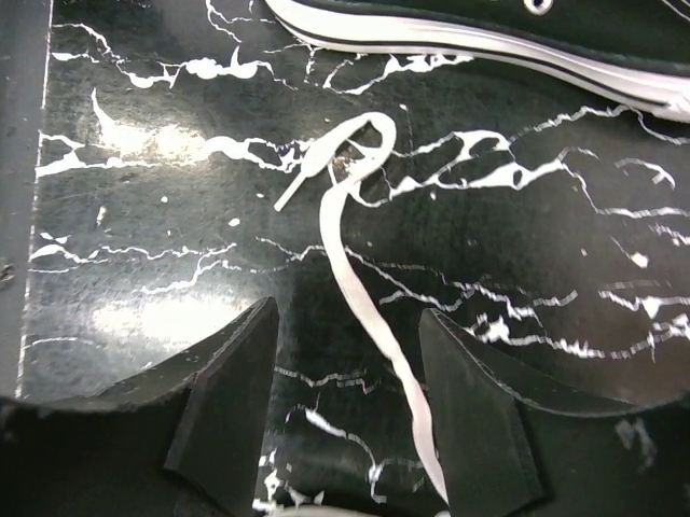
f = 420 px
find the forward offset of the black canvas sneaker from the fingertips along the gripper's axis
Measure in centimeters. No need to be exact. Just the number.
8
Sideways adjustment for the black canvas sneaker (centimeters)? No need to be exact. Just the number. Count right as positive.
10
